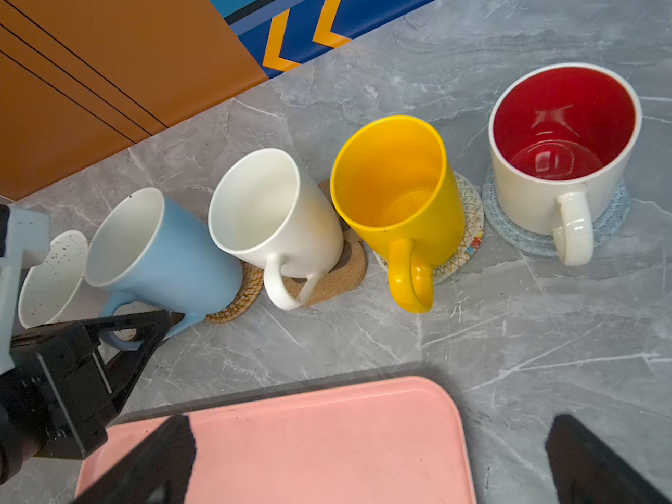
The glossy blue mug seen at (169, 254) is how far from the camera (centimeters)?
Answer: About 29.9 centimeters
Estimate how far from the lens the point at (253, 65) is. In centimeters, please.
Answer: About 51.5 centimeters
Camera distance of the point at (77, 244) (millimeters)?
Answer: About 384 millimeters
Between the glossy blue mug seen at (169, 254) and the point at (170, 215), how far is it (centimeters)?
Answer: About 3.0 centimeters
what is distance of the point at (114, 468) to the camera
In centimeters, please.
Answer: About 8.3 centimeters
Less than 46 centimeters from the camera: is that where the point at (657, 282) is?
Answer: Yep
